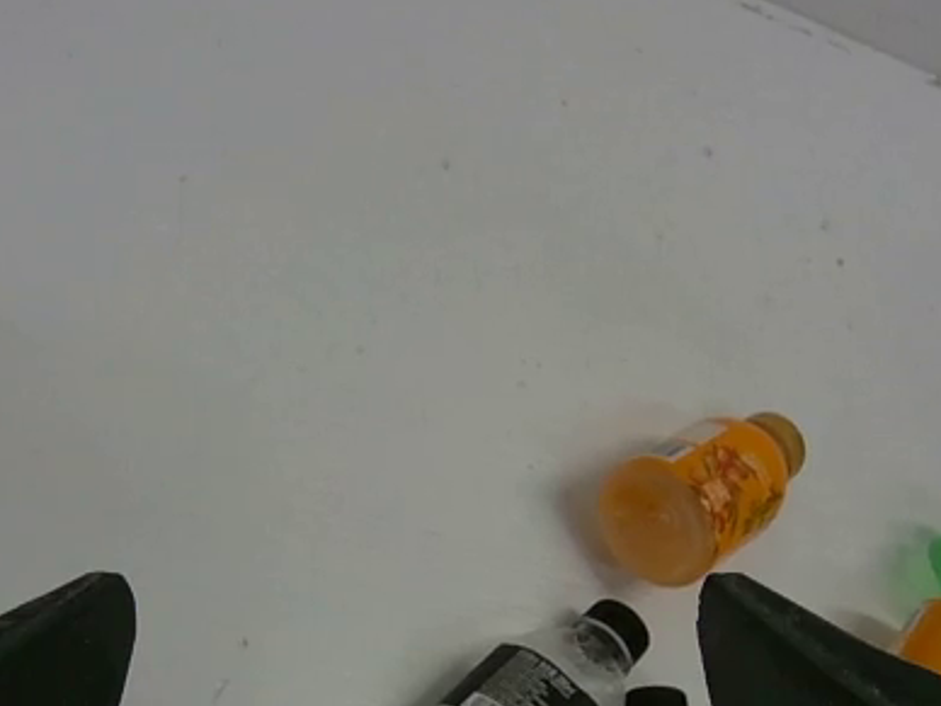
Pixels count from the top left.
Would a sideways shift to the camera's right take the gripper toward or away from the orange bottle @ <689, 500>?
Toward
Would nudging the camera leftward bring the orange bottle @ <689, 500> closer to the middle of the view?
No
